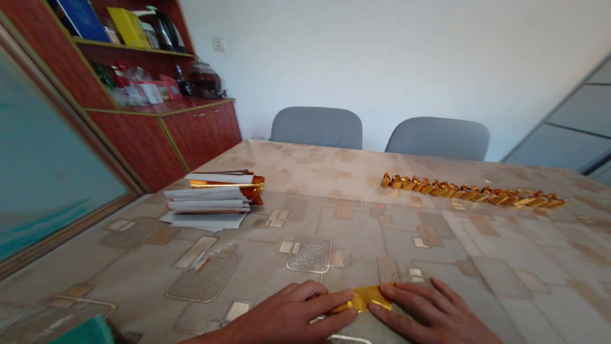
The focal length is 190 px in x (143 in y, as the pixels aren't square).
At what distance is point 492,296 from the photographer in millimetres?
225

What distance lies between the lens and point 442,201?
44.3 centimetres

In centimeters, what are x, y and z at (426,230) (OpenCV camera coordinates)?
(24.6, 15.7, 34.7)

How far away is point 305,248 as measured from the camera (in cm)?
31.0

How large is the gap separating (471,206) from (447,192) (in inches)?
2.78

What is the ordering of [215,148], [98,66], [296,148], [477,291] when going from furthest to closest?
[215,148] > [98,66] > [296,148] > [477,291]

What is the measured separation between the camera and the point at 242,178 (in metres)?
0.409

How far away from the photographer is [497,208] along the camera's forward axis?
414 millimetres

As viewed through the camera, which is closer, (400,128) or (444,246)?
(444,246)

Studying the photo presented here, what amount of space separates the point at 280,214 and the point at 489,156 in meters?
1.969

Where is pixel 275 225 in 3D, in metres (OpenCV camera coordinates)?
(-0.056, 0.138, 0.359)

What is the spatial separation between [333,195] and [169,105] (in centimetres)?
157.4

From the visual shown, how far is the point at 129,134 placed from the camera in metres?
1.203

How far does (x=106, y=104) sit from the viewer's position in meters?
1.109

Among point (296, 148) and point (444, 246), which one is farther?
point (296, 148)

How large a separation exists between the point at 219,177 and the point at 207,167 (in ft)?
0.694

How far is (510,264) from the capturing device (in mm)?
270

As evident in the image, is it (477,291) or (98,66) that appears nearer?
(477,291)

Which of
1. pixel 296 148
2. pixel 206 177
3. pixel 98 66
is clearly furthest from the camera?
pixel 98 66

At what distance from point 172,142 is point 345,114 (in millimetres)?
1003

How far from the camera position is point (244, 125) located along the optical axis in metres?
1.897

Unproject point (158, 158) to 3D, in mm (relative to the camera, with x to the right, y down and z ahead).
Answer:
(-937, -107, 1323)

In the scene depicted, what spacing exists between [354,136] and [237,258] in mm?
756
